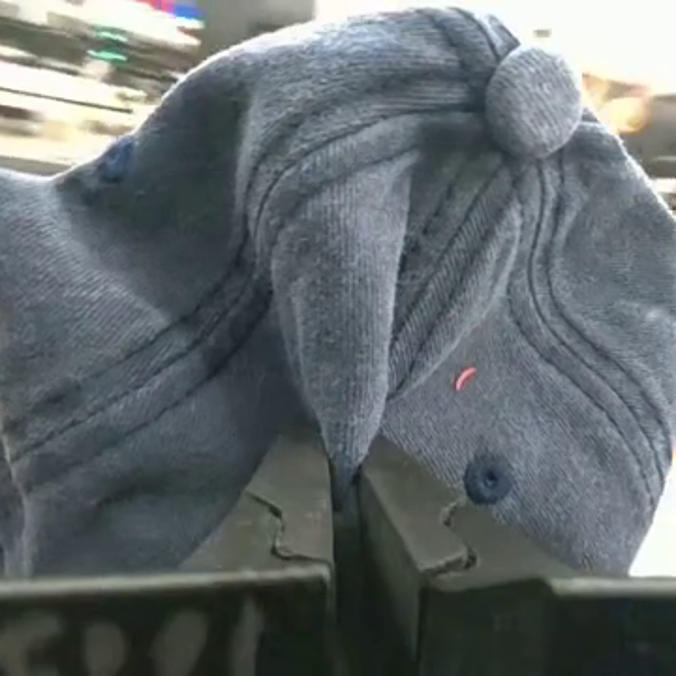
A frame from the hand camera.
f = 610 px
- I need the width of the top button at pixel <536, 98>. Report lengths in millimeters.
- 19 millimeters.
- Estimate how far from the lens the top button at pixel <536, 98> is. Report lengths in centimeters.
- 10.6 centimeters.
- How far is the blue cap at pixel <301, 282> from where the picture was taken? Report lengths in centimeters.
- 10.1 centimeters.
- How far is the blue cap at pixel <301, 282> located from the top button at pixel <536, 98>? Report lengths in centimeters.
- 5.3 centimeters.
